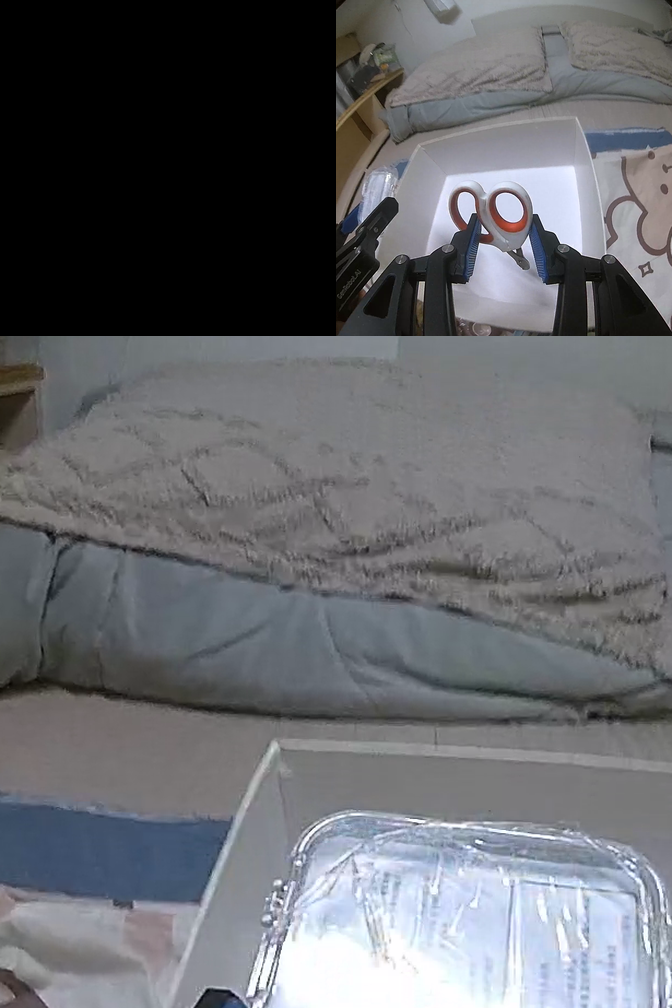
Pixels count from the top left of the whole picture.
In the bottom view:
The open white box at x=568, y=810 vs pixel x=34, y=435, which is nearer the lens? The open white box at x=568, y=810.
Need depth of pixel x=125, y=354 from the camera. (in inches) Approx. 36.7 in.
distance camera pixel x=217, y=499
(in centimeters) Approx. 59.8 cm.
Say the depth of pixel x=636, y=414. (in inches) Approx. 31.0 in.
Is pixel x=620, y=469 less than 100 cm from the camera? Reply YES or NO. YES.
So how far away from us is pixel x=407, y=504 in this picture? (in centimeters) Approx. 61.8 cm.
